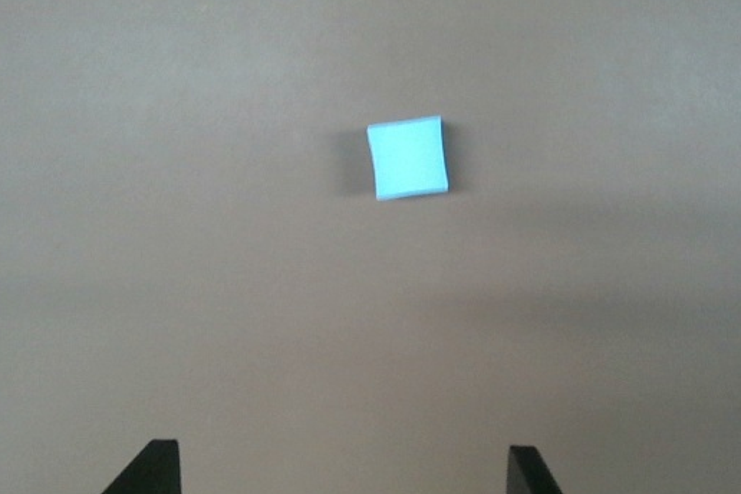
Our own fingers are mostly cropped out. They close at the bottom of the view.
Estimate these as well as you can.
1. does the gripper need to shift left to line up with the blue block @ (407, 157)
Nope
